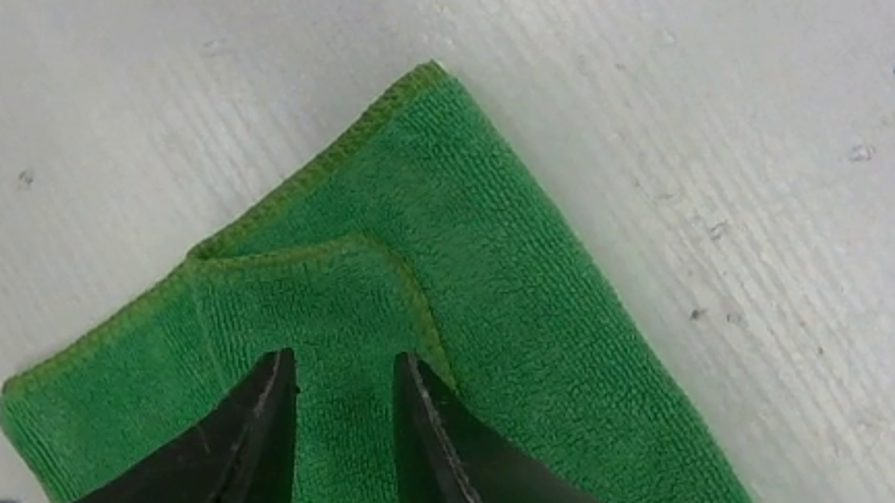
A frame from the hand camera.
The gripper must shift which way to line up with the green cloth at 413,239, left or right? right
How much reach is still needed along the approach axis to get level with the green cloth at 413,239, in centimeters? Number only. 3.8
